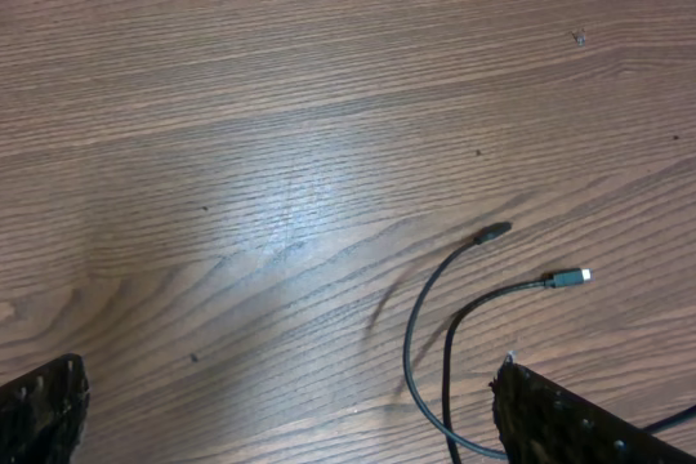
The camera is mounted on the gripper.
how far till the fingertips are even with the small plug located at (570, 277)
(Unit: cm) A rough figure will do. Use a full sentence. Along the tool axis, the small plug located at (570, 277) sits beyond the tool tip by 20 cm.
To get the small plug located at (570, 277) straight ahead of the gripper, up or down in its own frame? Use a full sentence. For pointing at the small plug located at (570, 277), the required vertical shift in the gripper frame is down.
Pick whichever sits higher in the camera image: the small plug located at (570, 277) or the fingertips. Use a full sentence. In the camera image, the small plug located at (570, 277) appears higher than the fingertips.
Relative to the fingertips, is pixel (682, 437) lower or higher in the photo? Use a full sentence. In the photo, pixel (682, 437) appears lower than the fingertips.
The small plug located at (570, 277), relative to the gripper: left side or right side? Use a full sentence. Compared with the jaws, the small plug located at (570, 277) is off to the right.
